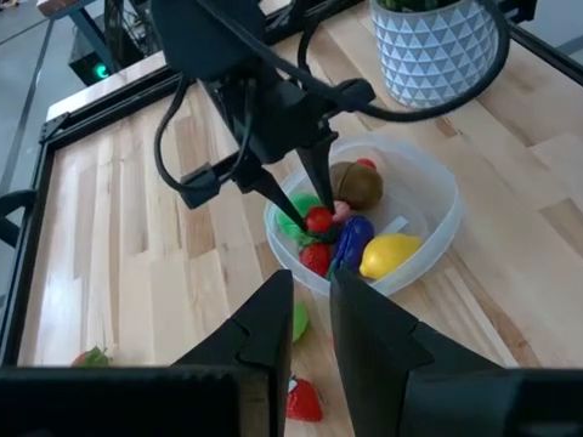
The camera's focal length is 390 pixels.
Measured from the camera, the spot at pixel (x=576, y=346) is 29.5cm away.
The vector from the spot at pixel (x=175, y=51) to the spot at pixel (x=47, y=397) has a length of 25.5cm.
The image puts the spot at pixel (x=175, y=51) at a depth of 25.2cm.
The distance from the camera to the spot at pixel (x=22, y=182) is 234.5cm.
Between the spot at pixel (x=47, y=397) and the spot at pixel (x=75, y=166), the one that lies farther from the camera is the spot at pixel (x=75, y=166).
The depth gap between the spot at pixel (x=233, y=90) and the farther spot at pixel (x=52, y=58) is 310.3cm.
